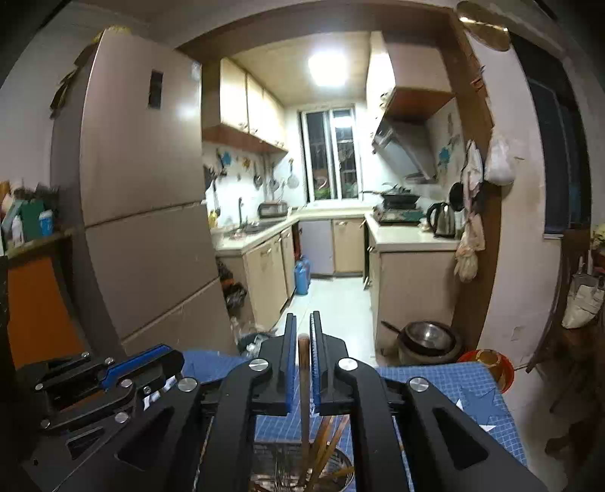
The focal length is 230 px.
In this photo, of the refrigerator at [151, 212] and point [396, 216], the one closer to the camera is the refrigerator at [151, 212].
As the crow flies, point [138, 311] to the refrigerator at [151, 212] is 0.326 m.
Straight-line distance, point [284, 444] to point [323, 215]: 2.576 m.
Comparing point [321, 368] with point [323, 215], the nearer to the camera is point [321, 368].
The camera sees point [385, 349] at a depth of 1.391 m.
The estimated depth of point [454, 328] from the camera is 1.203 m.
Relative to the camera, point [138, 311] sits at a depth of 0.590 m.
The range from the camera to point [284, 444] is 0.186 m.
